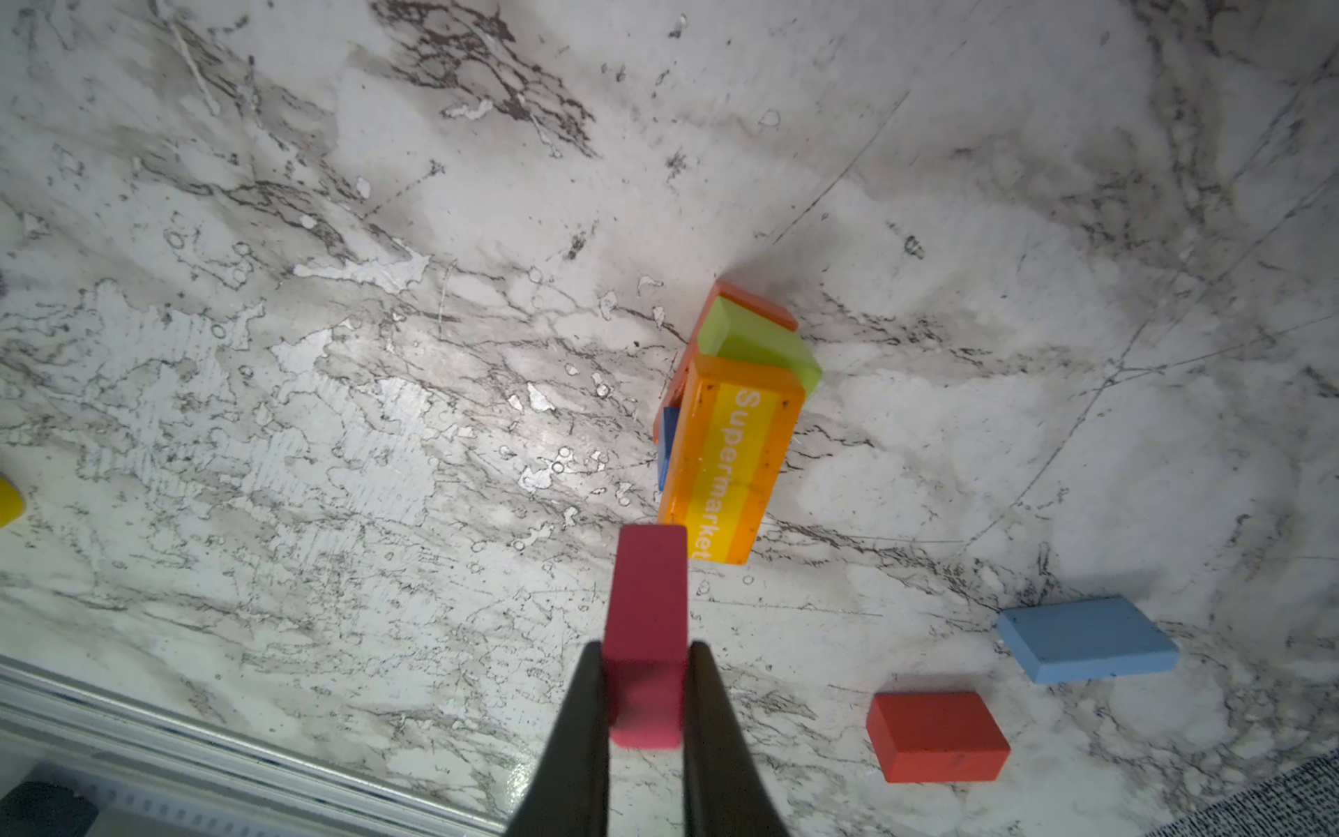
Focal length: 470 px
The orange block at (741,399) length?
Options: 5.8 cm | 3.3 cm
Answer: 5.8 cm
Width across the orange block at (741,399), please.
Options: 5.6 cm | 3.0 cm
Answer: 3.0 cm
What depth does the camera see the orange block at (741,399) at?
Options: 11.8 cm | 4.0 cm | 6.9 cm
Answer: 11.8 cm
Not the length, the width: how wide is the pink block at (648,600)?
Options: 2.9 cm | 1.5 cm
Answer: 1.5 cm
